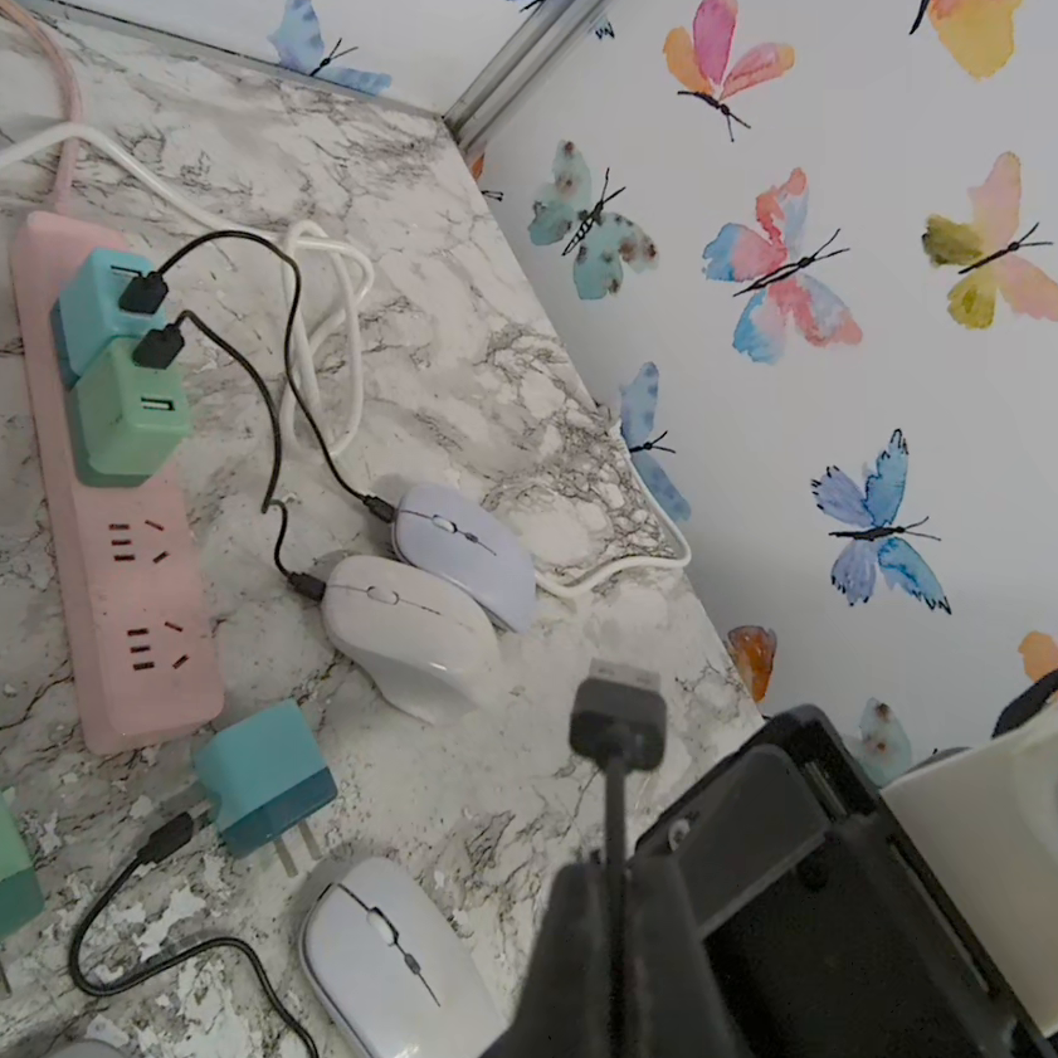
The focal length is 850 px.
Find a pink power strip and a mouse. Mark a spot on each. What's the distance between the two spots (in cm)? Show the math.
Pink power strip: at (126, 550), depth ≈ 34.1 cm
Mouse: at (386, 959), depth ≈ 34.4 cm
Gap across the image ≈ 18.7 cm
Depth gap = 34.4 − 34.1 = 0.3 cm
Straight-line distance = √(gap across the image² + depth gap²) = √(18.7² + 0.3²) = 18.7 cm
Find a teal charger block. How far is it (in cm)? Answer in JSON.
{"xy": [261, 765], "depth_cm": 34.2}
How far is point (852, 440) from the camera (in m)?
0.715
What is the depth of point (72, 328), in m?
0.348
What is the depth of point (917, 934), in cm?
14.2
